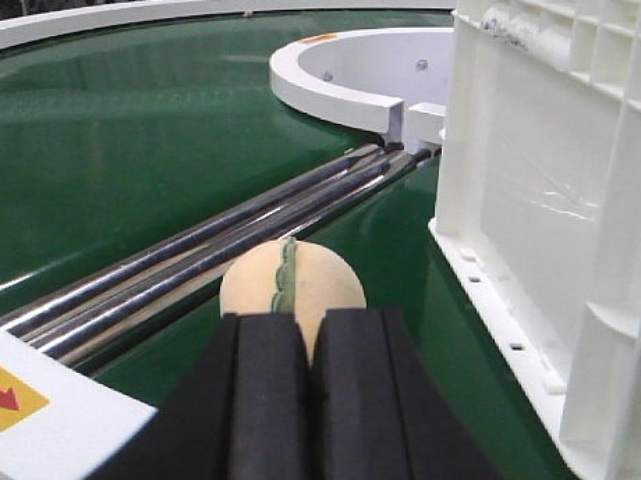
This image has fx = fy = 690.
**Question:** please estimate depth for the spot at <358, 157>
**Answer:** 71.8 centimeters

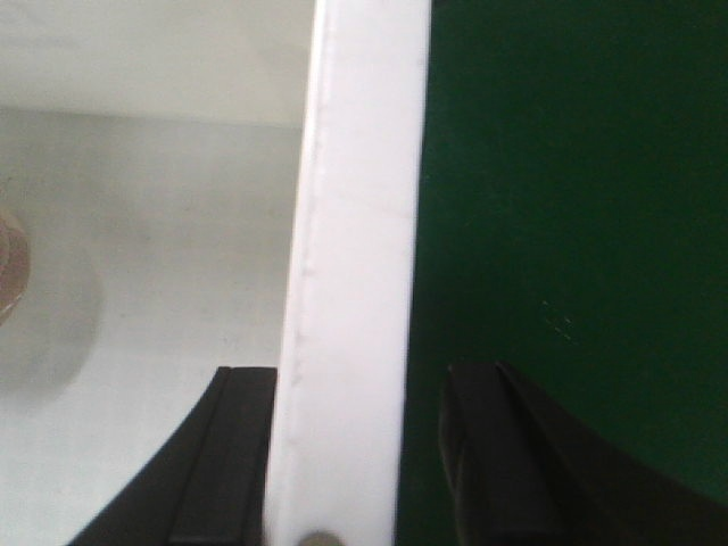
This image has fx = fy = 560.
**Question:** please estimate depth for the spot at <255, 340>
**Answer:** 29.3 centimeters

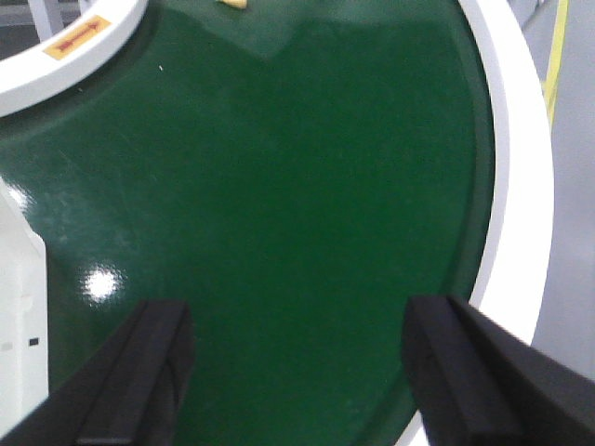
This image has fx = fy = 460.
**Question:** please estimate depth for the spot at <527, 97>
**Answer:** 64.4 centimeters

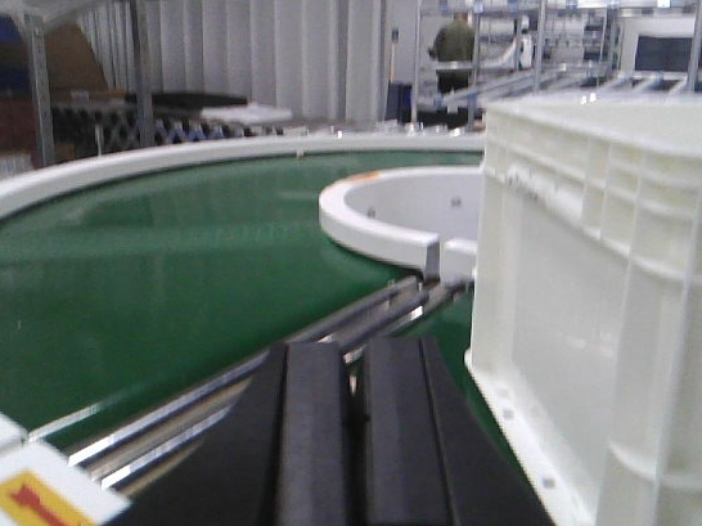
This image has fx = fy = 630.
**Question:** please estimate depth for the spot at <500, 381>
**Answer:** 50.0 centimeters

